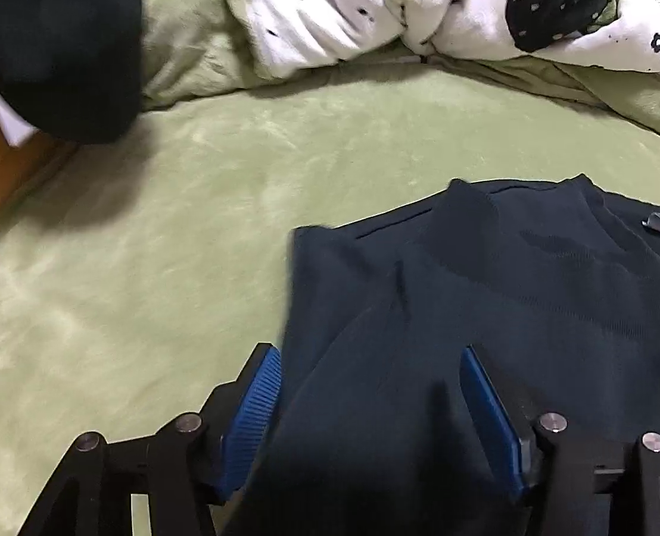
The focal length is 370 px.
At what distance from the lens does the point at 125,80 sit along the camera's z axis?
22.8 cm

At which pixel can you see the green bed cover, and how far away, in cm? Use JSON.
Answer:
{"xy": [137, 273], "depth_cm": 23.2}

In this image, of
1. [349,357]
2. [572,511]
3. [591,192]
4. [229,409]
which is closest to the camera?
[572,511]

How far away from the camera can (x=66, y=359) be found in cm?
19.2

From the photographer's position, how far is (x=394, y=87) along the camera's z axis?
380mm

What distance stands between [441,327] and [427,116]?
0.25m

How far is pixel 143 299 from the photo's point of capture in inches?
8.60

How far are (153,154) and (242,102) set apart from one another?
121 millimetres

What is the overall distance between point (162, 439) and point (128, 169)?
0.32 m

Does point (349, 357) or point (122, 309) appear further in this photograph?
point (122, 309)

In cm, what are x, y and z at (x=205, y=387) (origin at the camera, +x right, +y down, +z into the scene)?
(-6.7, 6.3, 18.0)

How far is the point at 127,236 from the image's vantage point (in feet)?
0.84

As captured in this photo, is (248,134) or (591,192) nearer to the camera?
(591,192)

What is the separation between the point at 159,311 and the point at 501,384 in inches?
7.74

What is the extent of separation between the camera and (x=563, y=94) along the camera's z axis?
0.36 meters

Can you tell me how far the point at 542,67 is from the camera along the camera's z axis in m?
0.36

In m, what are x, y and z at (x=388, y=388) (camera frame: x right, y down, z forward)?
(0.025, 0.052, 0.152)

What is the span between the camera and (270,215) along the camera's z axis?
25.7 centimetres
